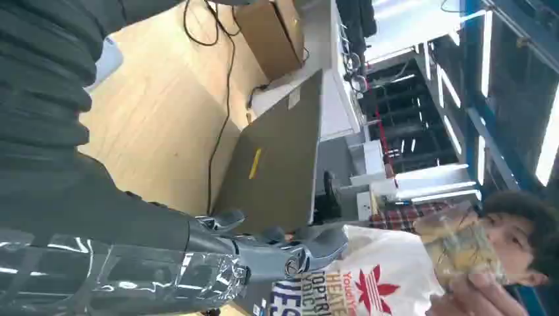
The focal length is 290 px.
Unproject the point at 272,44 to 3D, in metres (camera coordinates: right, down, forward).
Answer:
(-0.021, -0.323, 0.793)

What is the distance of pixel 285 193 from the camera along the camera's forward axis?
377 mm

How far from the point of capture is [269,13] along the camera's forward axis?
0.73 metres

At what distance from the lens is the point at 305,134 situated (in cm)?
42.4

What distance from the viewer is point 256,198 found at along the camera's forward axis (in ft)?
1.40

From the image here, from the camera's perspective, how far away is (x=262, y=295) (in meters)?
0.64

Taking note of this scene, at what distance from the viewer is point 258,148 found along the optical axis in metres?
0.53

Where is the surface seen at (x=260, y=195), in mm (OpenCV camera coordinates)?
(-29, 52, 428)

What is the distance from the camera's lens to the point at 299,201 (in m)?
0.34

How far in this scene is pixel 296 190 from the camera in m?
0.36

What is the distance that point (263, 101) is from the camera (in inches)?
28.74
